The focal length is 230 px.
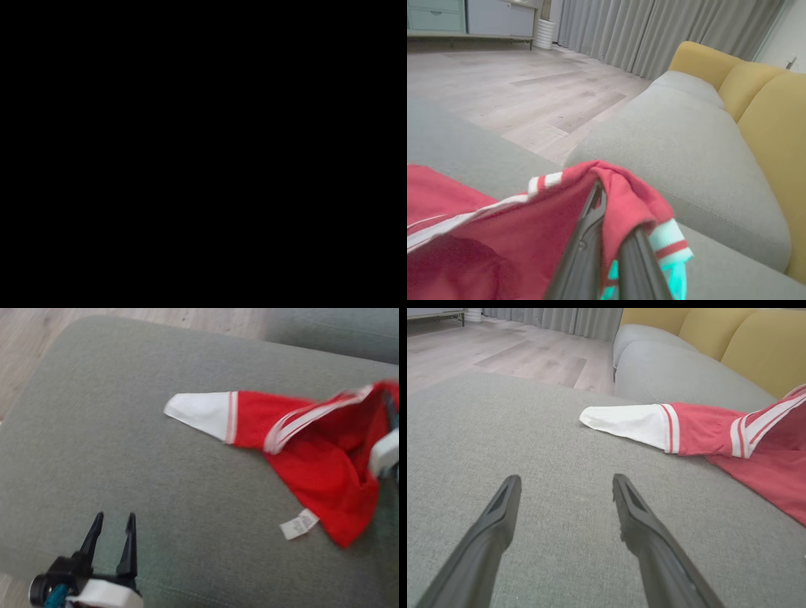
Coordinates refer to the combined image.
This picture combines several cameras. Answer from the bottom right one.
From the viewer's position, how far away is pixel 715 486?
0.923 ft

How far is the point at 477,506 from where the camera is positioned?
0.597 ft

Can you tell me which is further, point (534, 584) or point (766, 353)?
point (766, 353)

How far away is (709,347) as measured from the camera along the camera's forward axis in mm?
1766

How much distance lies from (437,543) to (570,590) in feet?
0.35

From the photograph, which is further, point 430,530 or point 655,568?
point 430,530

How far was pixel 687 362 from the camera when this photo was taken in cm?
105.0

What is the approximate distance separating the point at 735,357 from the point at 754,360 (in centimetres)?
20.2

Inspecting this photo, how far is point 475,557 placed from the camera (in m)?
0.06

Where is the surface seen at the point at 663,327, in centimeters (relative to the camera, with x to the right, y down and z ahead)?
(59.6, -138.4, 258.3)

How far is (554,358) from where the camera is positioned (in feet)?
6.77

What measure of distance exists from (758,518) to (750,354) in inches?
52.37

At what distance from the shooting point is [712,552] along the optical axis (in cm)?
21.2

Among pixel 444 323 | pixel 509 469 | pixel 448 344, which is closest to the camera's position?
pixel 509 469

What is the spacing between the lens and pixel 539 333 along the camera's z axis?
2.92 m

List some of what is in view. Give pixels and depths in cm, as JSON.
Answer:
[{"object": "garment", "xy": [797, 471], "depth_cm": 30.7}]

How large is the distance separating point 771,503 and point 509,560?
28.2 centimetres

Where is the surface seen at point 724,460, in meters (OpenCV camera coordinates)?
(0.146, 0.003, 0.315)
